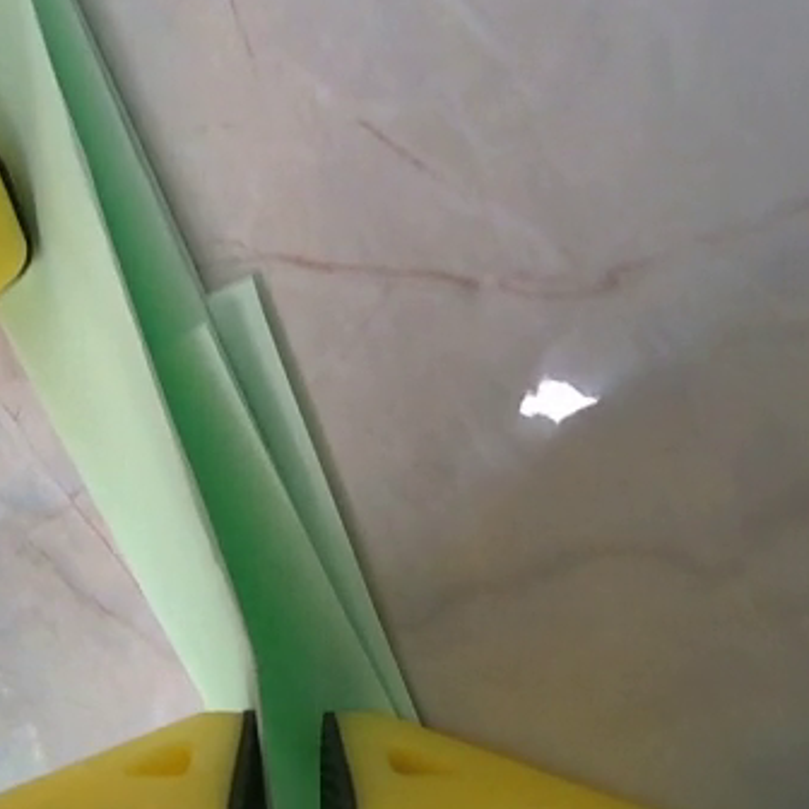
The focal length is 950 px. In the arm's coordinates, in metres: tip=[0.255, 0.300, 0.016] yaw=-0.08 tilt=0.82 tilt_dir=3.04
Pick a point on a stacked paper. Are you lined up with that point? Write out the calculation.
Stacked paper: at (215, 449)
Going straight down, the gripper lands at: (290, 759)
Gap right in the image ≈ -0.012 m
Gap up in the image ≈ 0.028 m
Image right, in the arm's axes = (cos(yaw), sin(yaw)) = (cos(-0.08), sin(-0.08)) = (0.997, -0.080)
Image up, in the arm's axes = (-sin(yaw), cos(yaw)) = (0.080, 0.997)
Move = gap right · image right + gap up · image up = -0.012 · (0.997, -0.080) + 0.028 · (0.080, 0.997) = (-0.010, 0.029) m
Goal = tip + move = (0.255, 0.300) + (-0.010, 0.029) = (0.245, 0.329) m
Distance to move = √((-0.010)² + 0.029²) = 0.031 m
Lined up (within 0.02 m)? 0.031 ≥ 0.02, so no
